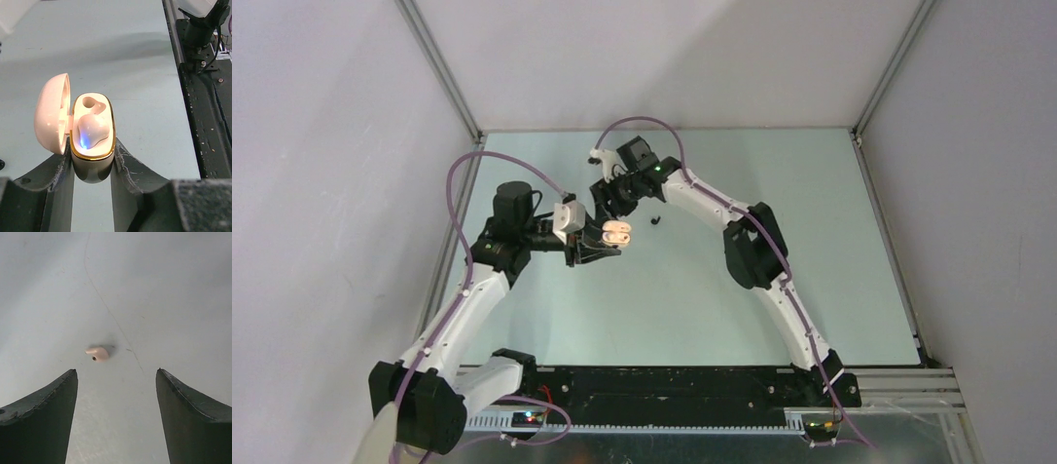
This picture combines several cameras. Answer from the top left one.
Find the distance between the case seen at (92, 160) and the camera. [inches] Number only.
4

